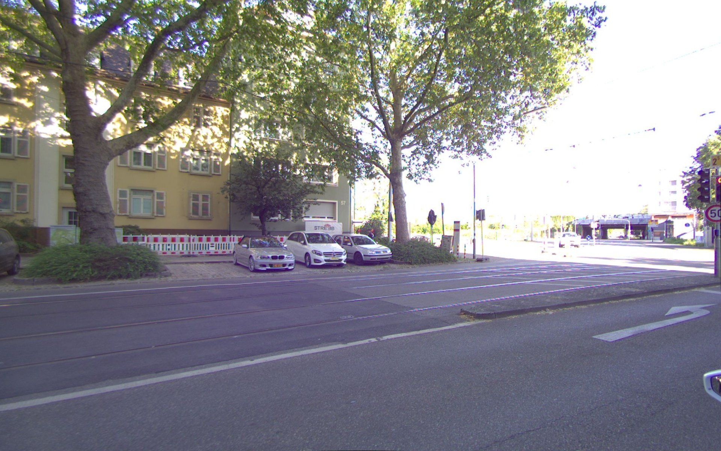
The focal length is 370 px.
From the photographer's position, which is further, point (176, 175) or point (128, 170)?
point (176, 175)

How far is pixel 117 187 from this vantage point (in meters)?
22.9

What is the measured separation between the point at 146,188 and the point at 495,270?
21.8 metres

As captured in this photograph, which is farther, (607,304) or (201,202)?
(201,202)

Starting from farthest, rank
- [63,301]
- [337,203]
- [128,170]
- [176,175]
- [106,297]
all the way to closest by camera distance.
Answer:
[337,203], [176,175], [128,170], [106,297], [63,301]

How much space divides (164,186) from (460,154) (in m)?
19.7

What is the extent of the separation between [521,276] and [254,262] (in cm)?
958

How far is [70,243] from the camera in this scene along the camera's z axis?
40.0 feet

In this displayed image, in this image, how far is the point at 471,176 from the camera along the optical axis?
22958 millimetres

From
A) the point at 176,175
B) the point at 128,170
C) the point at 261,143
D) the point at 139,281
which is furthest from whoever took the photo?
the point at 261,143

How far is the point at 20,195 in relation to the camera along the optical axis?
2040cm

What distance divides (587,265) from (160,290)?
54.0 ft

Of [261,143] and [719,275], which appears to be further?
[261,143]

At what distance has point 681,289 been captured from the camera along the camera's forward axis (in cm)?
948

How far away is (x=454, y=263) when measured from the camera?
680 inches

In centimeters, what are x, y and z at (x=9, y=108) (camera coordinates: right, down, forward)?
(-1932, -630, 2019)

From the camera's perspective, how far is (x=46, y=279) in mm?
10816

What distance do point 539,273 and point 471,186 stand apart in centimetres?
1102

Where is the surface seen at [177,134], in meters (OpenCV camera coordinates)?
(-12.44, -6.01, 24.79)

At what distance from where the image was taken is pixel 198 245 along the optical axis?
19.6 m

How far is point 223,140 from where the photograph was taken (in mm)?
26446

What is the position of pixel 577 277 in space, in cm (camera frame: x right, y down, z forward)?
(677, 150, 1166)

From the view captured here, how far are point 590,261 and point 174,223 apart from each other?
24673 millimetres
